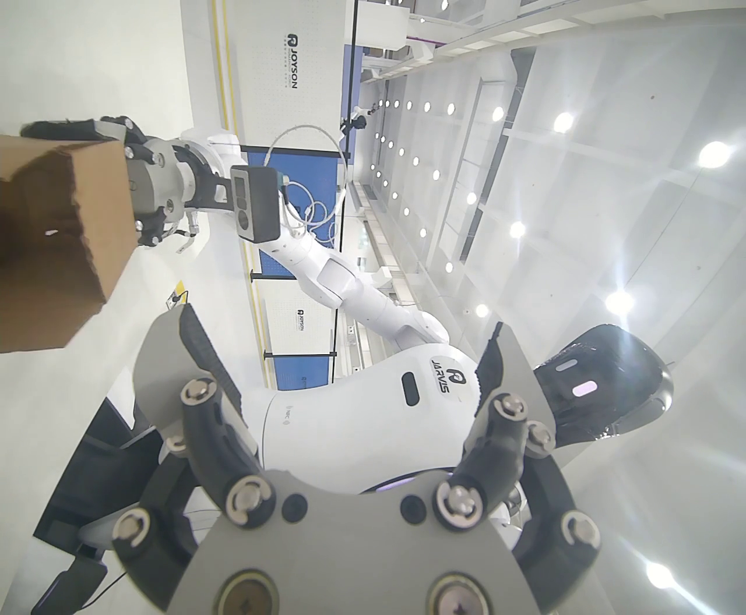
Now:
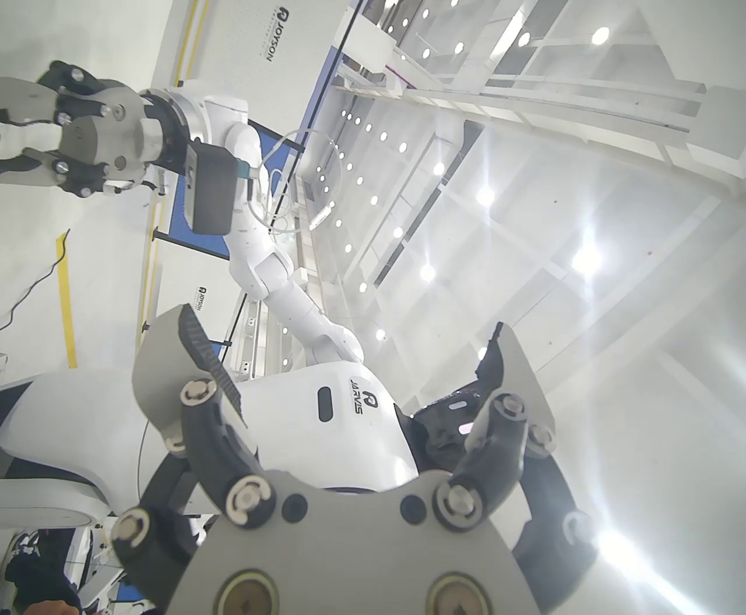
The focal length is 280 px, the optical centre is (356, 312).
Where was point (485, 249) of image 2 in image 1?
[582, 181]
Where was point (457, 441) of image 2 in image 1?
[576, 406]
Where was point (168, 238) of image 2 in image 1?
[263, 276]
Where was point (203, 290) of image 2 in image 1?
[300, 312]
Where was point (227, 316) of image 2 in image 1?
[327, 330]
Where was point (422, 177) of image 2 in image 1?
[482, 130]
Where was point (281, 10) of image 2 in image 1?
[289, 37]
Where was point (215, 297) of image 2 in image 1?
[313, 316]
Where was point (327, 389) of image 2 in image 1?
[410, 374]
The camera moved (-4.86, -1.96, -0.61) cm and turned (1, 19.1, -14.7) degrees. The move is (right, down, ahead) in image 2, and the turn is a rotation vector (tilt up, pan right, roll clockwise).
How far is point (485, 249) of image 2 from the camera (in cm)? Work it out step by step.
In image 1: (582, 181)
Lens distortion: too large to triangulate
Depth by eye ≈ 499.9 cm
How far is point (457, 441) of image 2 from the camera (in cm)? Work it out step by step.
In image 1: (576, 406)
Lens distortion: too large to triangulate
Depth by eye ≈ 53.4 cm
